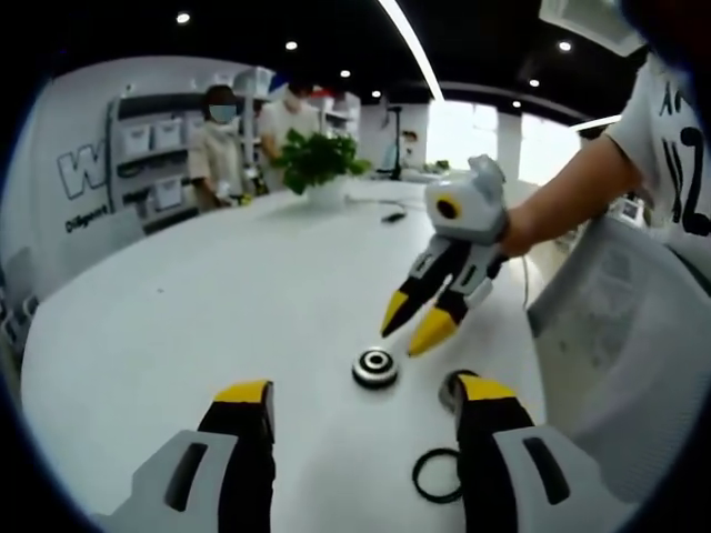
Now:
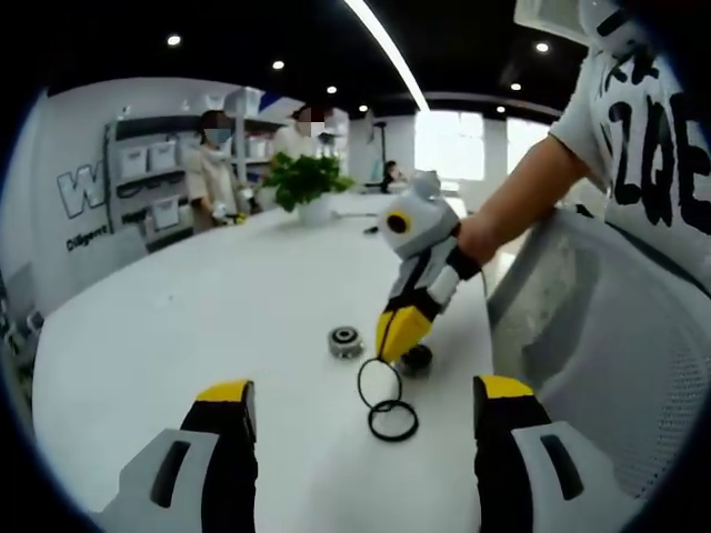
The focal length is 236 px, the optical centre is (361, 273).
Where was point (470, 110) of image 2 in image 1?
[485, 103]
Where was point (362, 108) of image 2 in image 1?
[375, 93]
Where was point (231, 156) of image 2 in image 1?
[239, 135]
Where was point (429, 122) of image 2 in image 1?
[442, 112]
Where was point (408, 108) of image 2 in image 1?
[422, 96]
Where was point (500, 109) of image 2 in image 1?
[516, 104]
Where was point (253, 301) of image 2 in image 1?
[256, 299]
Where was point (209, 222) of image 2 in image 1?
[211, 203]
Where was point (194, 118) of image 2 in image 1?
[201, 96]
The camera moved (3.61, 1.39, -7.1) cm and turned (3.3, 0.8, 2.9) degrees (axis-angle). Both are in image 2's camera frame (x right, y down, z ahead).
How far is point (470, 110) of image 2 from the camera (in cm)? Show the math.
In image 1: (485, 103)
Lens distortion: too large to triangulate
Depth ~ 389.1 cm
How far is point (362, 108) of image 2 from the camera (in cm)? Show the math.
In image 1: (375, 93)
Lens distortion: too large to triangulate
Depth ~ 443.2 cm
